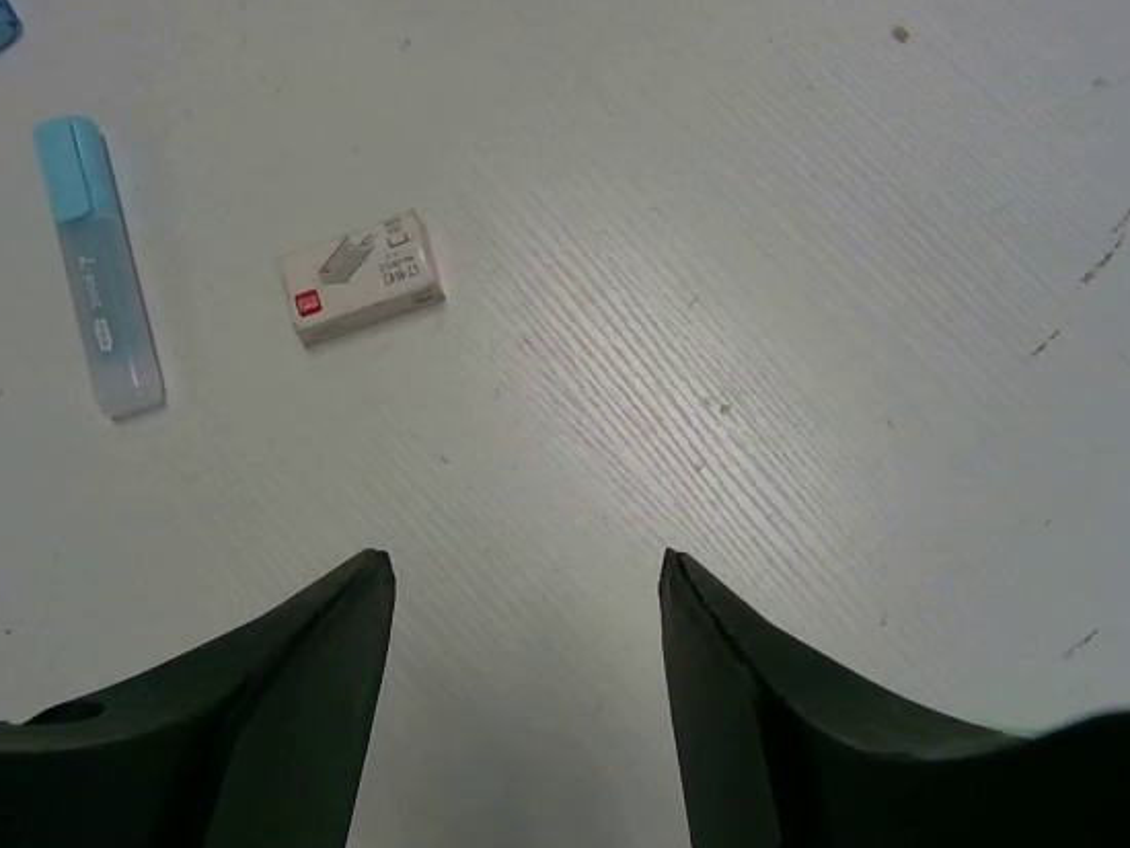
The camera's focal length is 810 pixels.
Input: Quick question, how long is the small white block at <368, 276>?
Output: Approx. 0.05 metres.
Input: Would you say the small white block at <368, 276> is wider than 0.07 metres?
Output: Nope.
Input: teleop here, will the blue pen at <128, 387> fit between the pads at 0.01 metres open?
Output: Nope.
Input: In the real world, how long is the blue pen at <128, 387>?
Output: Approx. 0.12 metres.
